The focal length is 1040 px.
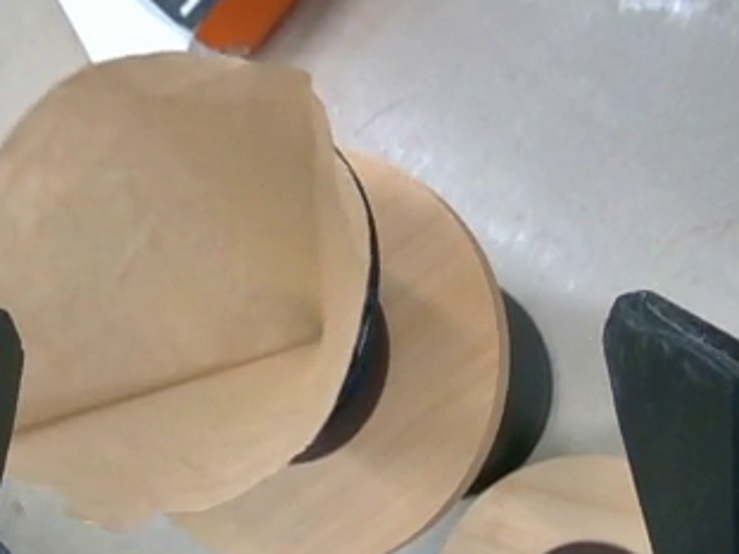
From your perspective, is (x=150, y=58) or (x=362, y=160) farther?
(x=362, y=160)

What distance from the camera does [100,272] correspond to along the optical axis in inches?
9.74

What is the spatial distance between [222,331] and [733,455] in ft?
0.55

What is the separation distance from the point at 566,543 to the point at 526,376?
6.2cm

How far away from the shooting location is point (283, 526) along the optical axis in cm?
28.4

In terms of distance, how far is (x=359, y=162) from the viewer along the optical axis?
0.29 meters

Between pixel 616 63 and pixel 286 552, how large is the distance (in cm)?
24.1

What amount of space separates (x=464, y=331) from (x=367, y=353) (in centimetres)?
2.6

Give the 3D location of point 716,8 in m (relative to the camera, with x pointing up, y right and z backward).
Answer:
(0.104, 0.134, -0.405)

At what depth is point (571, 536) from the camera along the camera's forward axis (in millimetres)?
370

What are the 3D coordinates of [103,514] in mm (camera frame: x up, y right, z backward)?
(-47, -53, -205)

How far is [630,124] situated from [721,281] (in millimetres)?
70

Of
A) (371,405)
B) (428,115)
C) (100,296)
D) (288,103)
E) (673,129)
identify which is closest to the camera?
(288,103)

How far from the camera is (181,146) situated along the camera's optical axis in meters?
0.24

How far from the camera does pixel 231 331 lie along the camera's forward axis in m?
0.26

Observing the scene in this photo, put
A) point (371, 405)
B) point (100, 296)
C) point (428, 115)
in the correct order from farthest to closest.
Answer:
point (428, 115), point (371, 405), point (100, 296)

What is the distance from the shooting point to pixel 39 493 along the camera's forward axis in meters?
0.49

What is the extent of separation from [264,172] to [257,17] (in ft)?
0.75

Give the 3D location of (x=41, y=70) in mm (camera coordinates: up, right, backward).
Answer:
(109, -173, -530)

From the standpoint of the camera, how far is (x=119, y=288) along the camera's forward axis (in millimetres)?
249

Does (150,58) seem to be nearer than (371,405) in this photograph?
Yes

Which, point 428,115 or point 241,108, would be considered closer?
point 241,108

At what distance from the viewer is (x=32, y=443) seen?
0.764 feet
